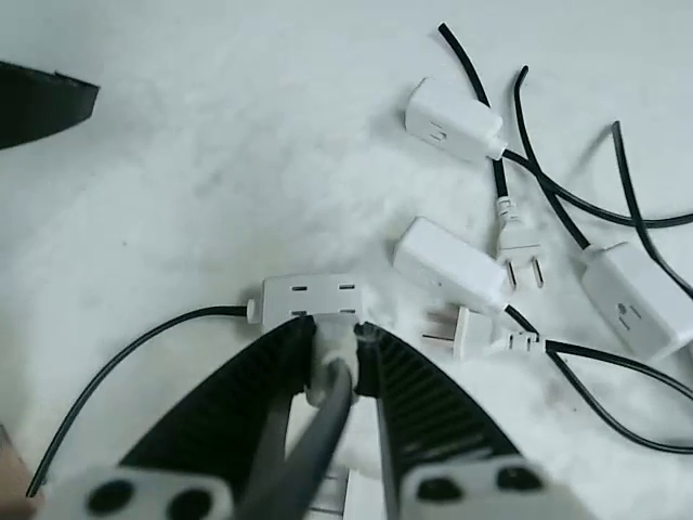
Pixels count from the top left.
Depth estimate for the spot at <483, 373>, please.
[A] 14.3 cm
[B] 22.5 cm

B

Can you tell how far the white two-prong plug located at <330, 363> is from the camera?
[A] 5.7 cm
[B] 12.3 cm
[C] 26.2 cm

B

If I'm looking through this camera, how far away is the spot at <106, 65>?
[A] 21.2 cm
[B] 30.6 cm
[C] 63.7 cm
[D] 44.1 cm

B

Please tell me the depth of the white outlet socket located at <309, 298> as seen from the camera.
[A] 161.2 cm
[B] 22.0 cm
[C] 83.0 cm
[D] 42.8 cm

B

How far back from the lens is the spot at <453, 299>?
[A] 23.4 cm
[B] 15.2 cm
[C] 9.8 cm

A

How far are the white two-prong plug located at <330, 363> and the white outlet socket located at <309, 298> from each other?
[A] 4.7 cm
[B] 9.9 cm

B

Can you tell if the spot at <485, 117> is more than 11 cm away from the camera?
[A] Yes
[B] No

A

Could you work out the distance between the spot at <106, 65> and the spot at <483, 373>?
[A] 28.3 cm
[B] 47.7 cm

A

